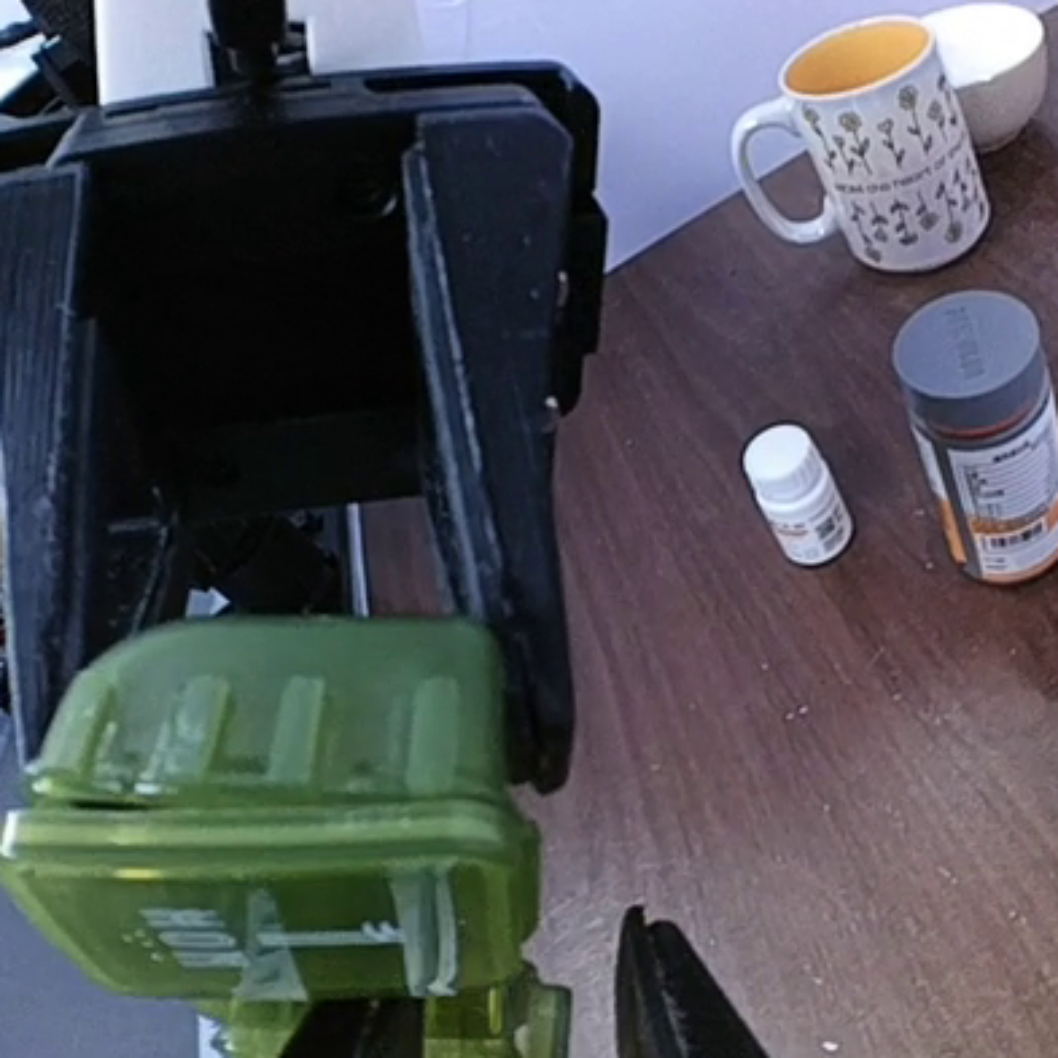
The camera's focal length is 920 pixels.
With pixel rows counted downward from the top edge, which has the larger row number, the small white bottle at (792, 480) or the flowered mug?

the small white bottle

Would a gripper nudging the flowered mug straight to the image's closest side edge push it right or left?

right

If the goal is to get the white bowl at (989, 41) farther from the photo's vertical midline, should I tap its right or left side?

left

